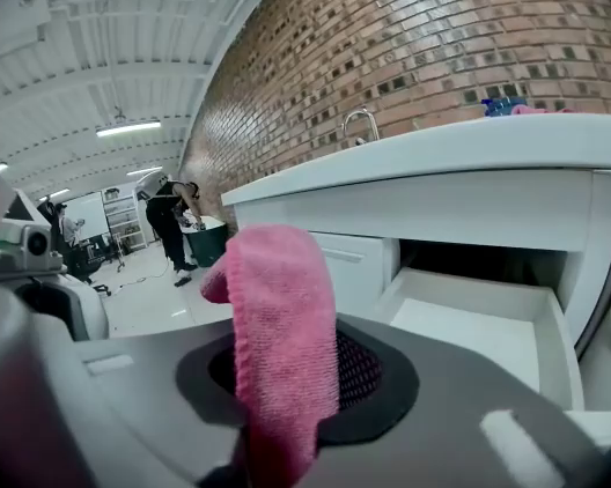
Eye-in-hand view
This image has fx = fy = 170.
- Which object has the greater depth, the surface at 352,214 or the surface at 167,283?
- the surface at 167,283
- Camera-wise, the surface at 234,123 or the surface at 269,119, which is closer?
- the surface at 269,119
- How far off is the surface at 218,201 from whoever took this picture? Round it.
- 93 inches
